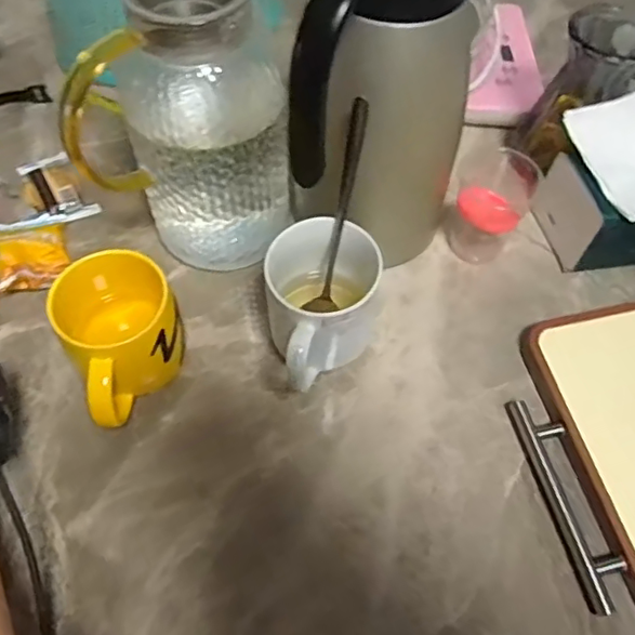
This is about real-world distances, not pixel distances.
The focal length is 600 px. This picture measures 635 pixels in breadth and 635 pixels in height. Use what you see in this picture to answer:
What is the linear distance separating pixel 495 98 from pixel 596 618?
475 millimetres

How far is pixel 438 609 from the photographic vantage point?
15.41 inches

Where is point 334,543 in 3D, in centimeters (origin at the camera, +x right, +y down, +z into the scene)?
(1.2, 15.6, 41.5)

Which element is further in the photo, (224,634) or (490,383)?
(490,383)

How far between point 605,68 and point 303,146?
27.6 cm

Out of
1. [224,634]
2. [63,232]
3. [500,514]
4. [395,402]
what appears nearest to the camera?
[224,634]

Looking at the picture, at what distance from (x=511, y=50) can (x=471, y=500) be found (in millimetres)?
483

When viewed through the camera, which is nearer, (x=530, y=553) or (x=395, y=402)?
(x=530, y=553)

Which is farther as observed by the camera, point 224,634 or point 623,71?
point 623,71

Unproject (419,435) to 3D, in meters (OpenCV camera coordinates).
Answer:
(0.077, 0.089, 0.452)

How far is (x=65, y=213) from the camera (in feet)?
1.801

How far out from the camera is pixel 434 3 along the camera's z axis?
362 mm

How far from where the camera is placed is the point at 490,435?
0.453 meters

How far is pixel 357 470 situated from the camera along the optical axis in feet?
1.442

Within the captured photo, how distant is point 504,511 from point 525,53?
0.481 meters

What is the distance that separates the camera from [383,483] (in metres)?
0.435

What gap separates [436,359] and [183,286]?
22.1 centimetres

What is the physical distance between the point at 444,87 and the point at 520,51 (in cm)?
27.5

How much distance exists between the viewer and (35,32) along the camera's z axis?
0.694 m

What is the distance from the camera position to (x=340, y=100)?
1.370 feet

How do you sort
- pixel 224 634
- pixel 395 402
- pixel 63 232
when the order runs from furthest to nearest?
pixel 63 232 > pixel 395 402 > pixel 224 634

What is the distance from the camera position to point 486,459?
443 millimetres

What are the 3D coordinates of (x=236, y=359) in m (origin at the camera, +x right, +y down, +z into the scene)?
(-0.064, 0.034, 0.481)
